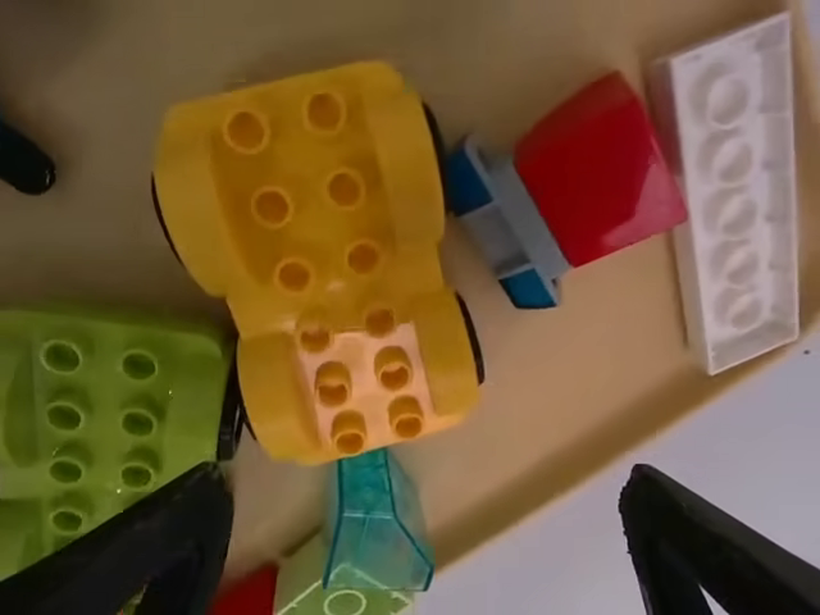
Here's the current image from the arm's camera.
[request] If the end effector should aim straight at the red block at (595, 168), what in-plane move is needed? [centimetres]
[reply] right 4.0, then up 5.2
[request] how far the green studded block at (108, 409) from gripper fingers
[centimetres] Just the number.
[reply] 8.2
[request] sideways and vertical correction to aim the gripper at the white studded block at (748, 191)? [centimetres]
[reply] right 8.9, then up 4.3
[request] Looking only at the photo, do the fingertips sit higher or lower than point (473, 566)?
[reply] higher
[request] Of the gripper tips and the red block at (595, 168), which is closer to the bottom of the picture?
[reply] the gripper tips
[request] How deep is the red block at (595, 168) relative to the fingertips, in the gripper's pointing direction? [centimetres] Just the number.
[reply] 4.8
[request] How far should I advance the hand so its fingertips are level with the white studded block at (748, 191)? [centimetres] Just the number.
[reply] 6.6
